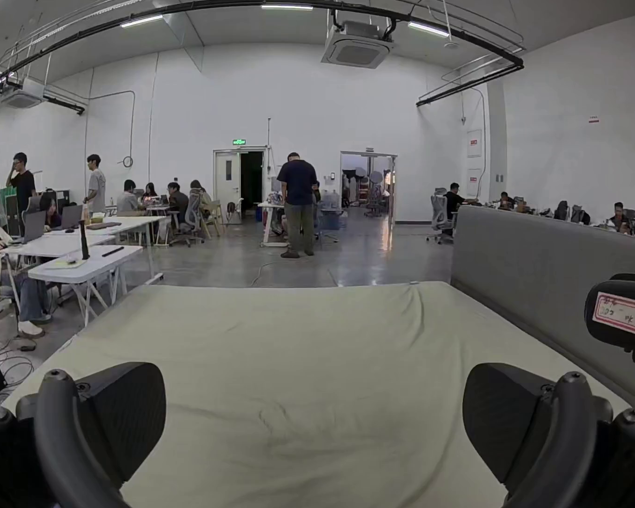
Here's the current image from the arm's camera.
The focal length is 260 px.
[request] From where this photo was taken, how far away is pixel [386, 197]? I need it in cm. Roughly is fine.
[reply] 771
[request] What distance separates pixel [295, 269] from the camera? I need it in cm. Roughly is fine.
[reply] 351
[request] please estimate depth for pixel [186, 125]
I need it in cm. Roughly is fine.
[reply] 614
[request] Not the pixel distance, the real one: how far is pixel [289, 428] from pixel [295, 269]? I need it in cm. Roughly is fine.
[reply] 295
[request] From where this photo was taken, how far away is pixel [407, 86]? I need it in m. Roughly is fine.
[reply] 6.66
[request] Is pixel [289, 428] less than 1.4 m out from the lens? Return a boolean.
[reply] True
